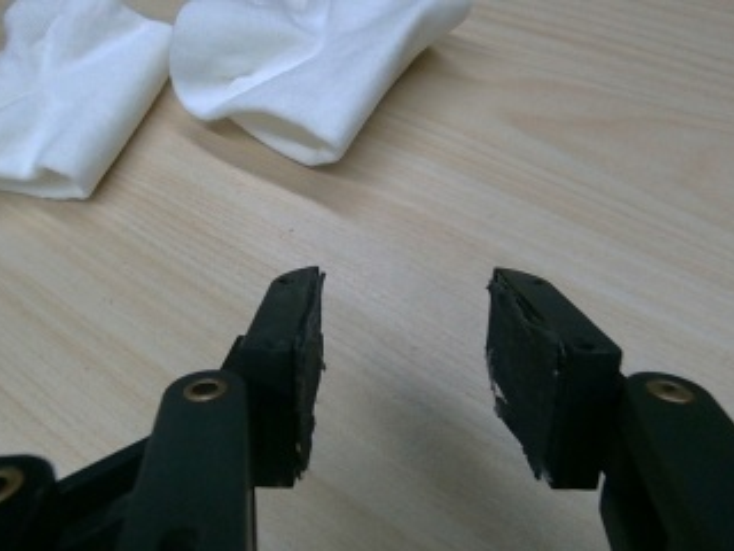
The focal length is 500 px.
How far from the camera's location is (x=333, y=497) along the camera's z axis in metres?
0.12

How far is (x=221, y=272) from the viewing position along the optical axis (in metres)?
0.15

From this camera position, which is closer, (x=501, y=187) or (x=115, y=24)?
(x=501, y=187)

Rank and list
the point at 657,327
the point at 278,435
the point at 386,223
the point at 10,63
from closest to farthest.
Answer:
1. the point at 278,435
2. the point at 657,327
3. the point at 386,223
4. the point at 10,63

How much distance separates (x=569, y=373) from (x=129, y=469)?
61 millimetres

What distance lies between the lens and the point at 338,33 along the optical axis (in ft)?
0.58

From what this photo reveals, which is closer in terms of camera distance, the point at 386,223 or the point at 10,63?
the point at 386,223

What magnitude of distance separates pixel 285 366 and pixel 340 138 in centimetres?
9.6

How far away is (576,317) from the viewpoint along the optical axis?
0.08 m

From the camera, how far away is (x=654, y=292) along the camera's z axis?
141mm

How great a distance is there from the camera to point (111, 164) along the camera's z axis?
0.575 ft

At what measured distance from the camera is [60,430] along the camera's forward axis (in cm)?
13.1

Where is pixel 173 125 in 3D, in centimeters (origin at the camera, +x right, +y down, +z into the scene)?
(-7.4, -5.7, 18.8)

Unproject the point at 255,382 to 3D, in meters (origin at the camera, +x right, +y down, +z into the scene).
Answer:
(-0.016, 0.015, 0.072)

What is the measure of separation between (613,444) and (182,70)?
0.17 metres

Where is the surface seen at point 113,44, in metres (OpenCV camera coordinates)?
(-0.096, -0.087, 0.186)

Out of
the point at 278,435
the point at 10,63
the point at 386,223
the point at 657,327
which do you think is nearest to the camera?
the point at 278,435

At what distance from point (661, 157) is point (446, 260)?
0.273 feet

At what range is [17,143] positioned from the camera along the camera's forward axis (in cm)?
16.7

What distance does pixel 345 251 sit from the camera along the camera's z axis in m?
0.15

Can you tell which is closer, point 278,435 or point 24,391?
point 278,435

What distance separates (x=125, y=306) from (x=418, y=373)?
89mm
